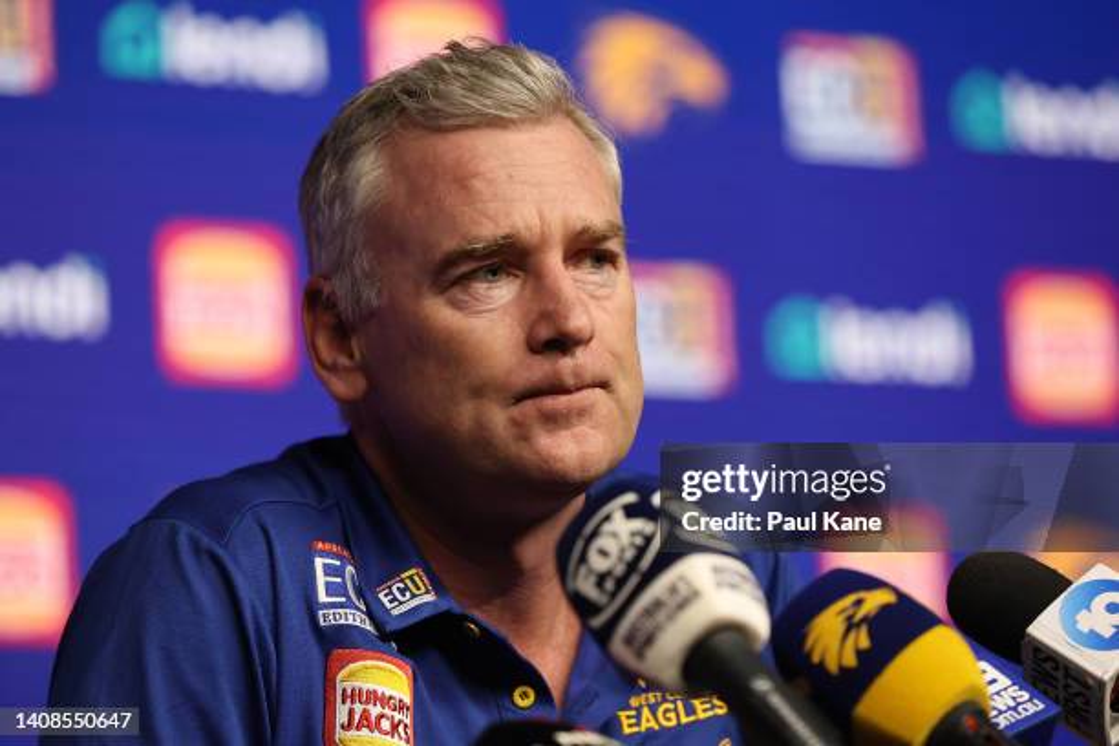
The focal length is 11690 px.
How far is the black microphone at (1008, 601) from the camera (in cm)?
515.5
